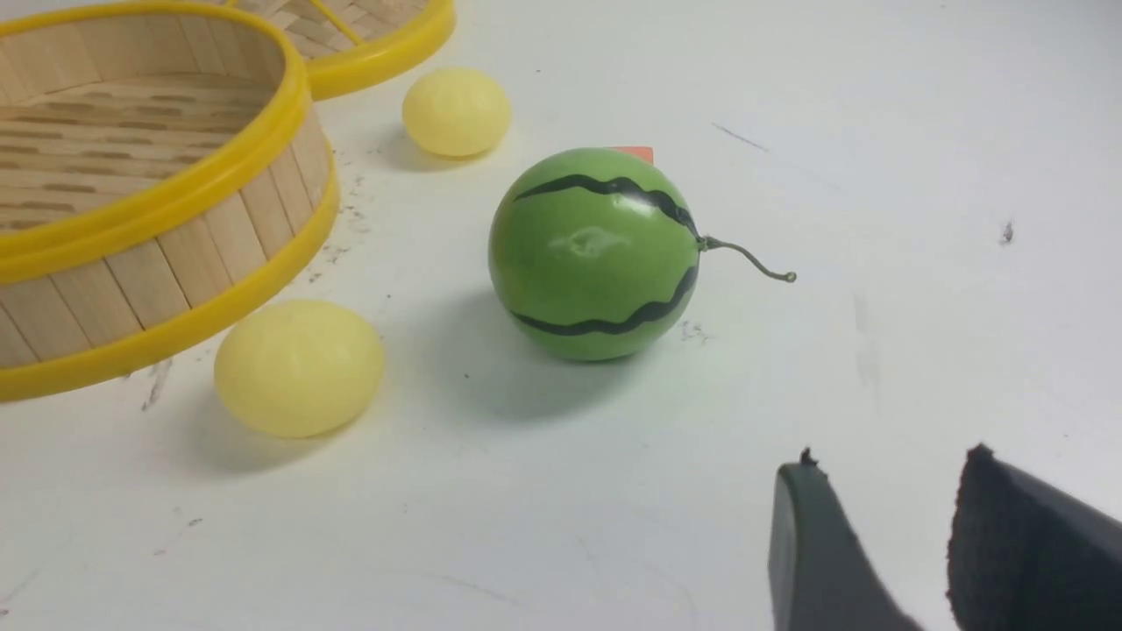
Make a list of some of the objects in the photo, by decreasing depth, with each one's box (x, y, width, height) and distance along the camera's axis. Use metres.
1. yellow ball: [402, 67, 110, 91]; 0.393 m
2. bamboo steamer basket: [0, 1, 339, 400]; 0.363 m
3. yellow ball: [215, 300, 169, 138]; 0.258 m
4. green toy watermelon: [489, 148, 307, 213]; 0.252 m

